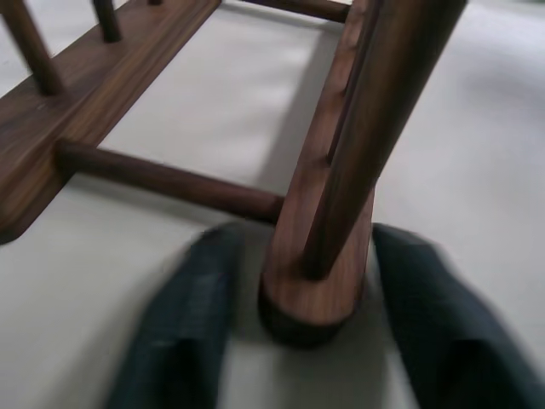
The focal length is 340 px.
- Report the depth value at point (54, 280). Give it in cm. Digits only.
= 9.0
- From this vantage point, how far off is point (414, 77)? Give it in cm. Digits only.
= 4.8
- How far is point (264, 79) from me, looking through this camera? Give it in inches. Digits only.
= 6.3
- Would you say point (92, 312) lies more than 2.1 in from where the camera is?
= yes
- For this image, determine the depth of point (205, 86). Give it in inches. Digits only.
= 6.0
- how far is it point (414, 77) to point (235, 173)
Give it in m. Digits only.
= 0.077
